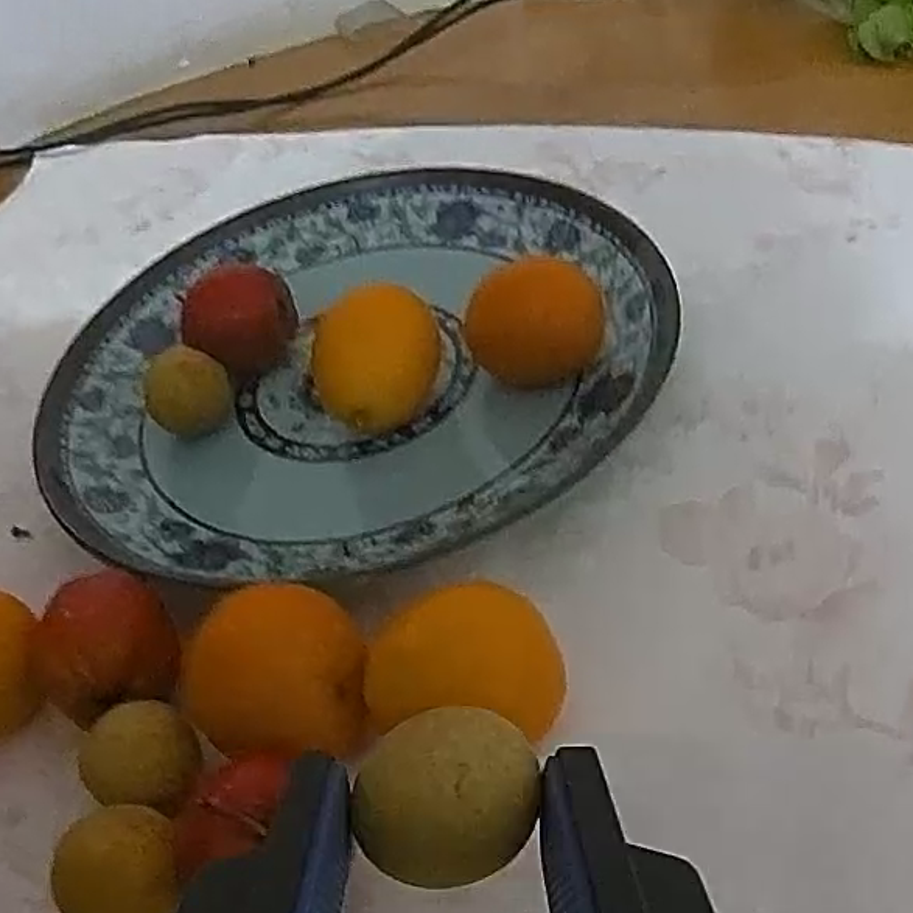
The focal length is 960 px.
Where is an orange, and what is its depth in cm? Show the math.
Pixel: (461, 649)
Opposite edges: (368, 653), (563, 663)
Size in the image = √((563 − 368)² + (663 − 653)²) = 195 px
True size ≈ 3.4 cm
Distance = focal length × true size ÷ size in the image = 960 × 3.4 ÷ 195 = 16.7 cm
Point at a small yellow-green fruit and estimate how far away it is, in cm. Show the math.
Pixel: (451, 781)
Opposite edges: (445, 708), (445, 887)
Size in the image = 887 − 708 = 179 px
True size ≈ 2.3 cm
Distance = focal length × true size ÷ size in the image = 960 × 2.3 ÷ 179 = 12.3 cm
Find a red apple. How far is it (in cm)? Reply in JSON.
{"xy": [115, 641], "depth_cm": 18.0}
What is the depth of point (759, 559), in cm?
19.7
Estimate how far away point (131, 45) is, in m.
0.478
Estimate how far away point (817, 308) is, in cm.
24.9
